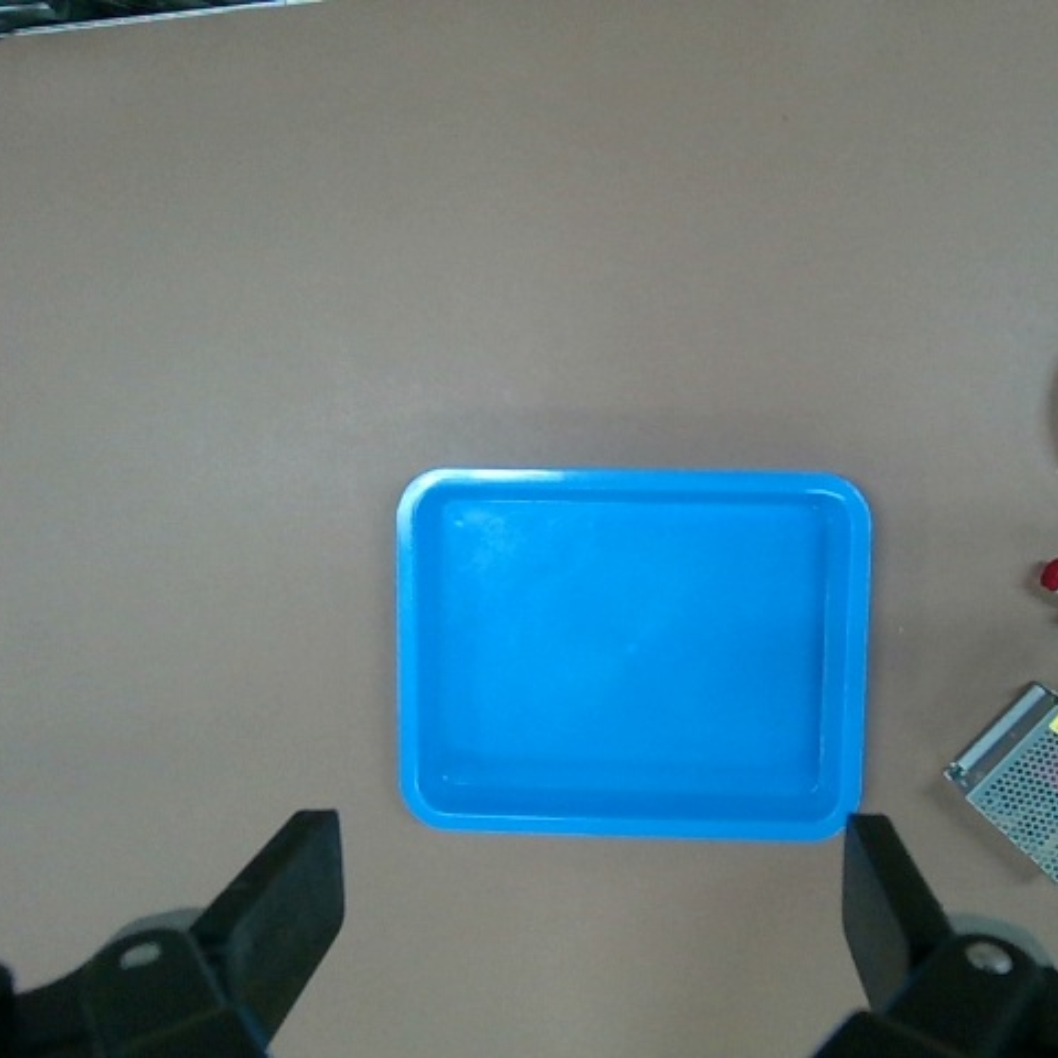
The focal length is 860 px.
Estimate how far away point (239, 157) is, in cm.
61.5
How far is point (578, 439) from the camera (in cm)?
62.5
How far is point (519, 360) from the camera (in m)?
0.621
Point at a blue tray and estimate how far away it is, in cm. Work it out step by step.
Position in the image: (631, 644)
Endpoints: (400, 651), (865, 656)
Apparent span = √((865 - 400)² + (656 - 651)²) = 465 px
Real span ≈ 33.3 cm
Depth = focal length × real span / apparent span = 860 × 33.3 / 465 = 61.6 cm
